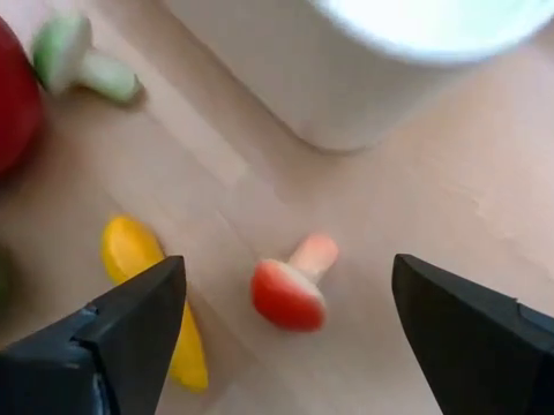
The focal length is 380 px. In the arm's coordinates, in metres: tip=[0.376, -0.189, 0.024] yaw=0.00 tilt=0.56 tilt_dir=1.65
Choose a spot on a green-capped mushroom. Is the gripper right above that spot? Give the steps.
Green-capped mushroom: at (68, 63)
Where the gripper would land: (289, 273)
Gap right in the picture ≈ -0.075 m
Gap up in the picture ≈ 0.071 m
Picture right, in the arm's axes = (cos(yaw), sin(yaw)) = (cos(0.00), sin(0.00)) = (1.000, 0.000)
Picture up, in the arm's axes = (-sin(yaw), cos(yaw)) = (0.000, 1.000)
Move = gap right × picture right + gap up × picture up = -0.075 × (1.000, 0.000) + 0.071 × (0.000, 1.000) = (-0.075, 0.071) m
Goal = tip + move = (0.376, -0.189) + (-0.075, 0.071) = (0.301, -0.118) m
Distance to move = √((-0.075)² + 0.071²) = 0.103 m
Lined up (within 0.02 m)? 0.103 ≥ 0.02, so no
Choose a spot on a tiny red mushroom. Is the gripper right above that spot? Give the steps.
Tiny red mushroom: at (286, 295)
Where the gripper would land: (289, 273)
Gap right in the picture ≈ -0.001 m
Gap up in the picture ≈ -0.006 m
Picture right, in the arm's axes = (cos(yaw), sin(yaw)) = (cos(0.00), sin(0.00)) = (1.000, 0.000)
Picture up, in the arm's axes = (-sin(yaw), cos(yaw)) = (0.000, 1.000)
Move = gap right × picture right + gap up × picture up = -0.001 × (1.000, 0.000) + (-0.006) × (0.000, 1.000) = (-0.001, -0.006) m
Goal = tip + move = (0.376, -0.189) + (-0.001, -0.006) = (0.375, -0.195) m
Distance to move = √((-0.001)² + (-0.006)²) = 0.006 m
Lined up (within 0.02 m)? 0.006 < 0.02, so yes
